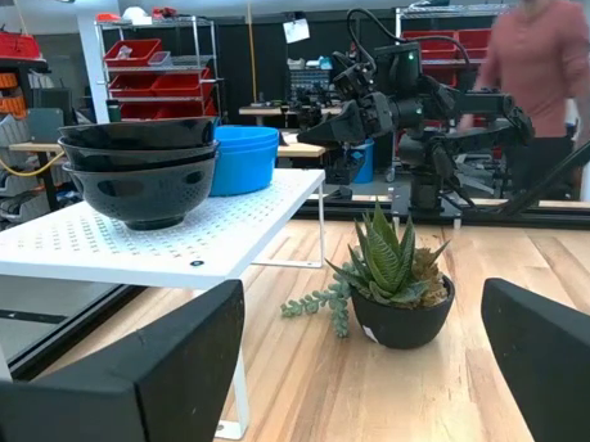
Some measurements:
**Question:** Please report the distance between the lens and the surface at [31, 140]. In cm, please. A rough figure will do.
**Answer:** The surface at [31, 140] sits 264 cm from the camera.

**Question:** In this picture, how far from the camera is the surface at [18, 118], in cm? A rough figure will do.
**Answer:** The surface at [18, 118] sits 261 cm from the camera.

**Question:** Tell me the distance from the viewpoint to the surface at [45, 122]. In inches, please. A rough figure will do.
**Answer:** Measured from the camera, the surface at [45, 122] is 100 in away.

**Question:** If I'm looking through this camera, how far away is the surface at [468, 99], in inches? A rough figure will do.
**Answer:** The distance between the lens and the surface at [468, 99] is 28 in.

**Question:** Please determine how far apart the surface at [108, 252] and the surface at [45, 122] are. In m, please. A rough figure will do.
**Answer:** distance from the surface at [108, 252] to the surface at [45, 122] is roughly 2.65 m

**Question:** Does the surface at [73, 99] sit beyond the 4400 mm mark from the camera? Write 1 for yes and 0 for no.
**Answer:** 0

